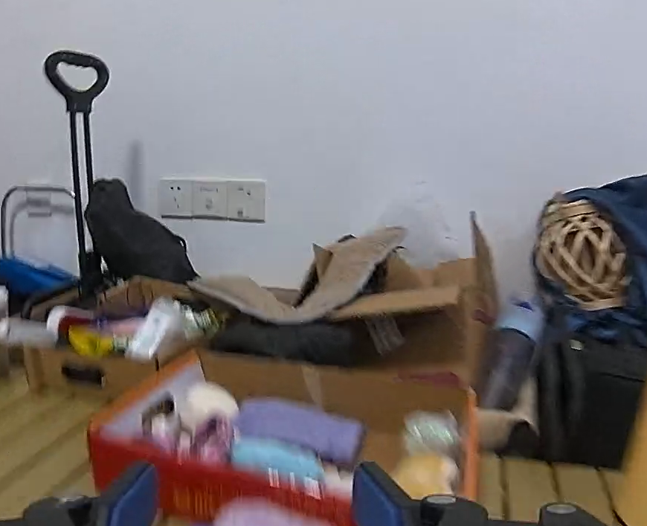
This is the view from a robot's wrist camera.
<question>Work out whether the spot at pixel (526, 279) or the spot at pixel (474, 349) is the more distant one.</question>
<answer>Of the two, the spot at pixel (526, 279) and the spot at pixel (474, 349), the farther is the spot at pixel (526, 279).</answer>
<question>Can you tell me which is farther away, the spot at pixel (593, 399) or the spot at pixel (236, 228)?</question>
<answer>Of the spot at pixel (593, 399) and the spot at pixel (236, 228), the one sitting further away is the spot at pixel (236, 228).</answer>
<question>How far is the spot at pixel (445, 446) from where the picture was taken?</question>
<answer>The camera is separated from the spot at pixel (445, 446) by 49.0 centimeters.</answer>
<question>Work out how far the spot at pixel (462, 23) is from the camera's viewpoint.</question>
<answer>From the viewpoint of this photo, the spot at pixel (462, 23) is 103.3 centimeters away.</answer>
<question>Let me know whether the spot at pixel (260, 210) is farther from the camera than 200 centimeters. Reply YES or NO.</question>
<answer>NO</answer>
<question>In the actual world, the spot at pixel (260, 210) is how far from the spot at pixel (474, 349)?</question>
<answer>The real-world distance between the spot at pixel (260, 210) and the spot at pixel (474, 349) is approximately 61.7 centimeters.</answer>
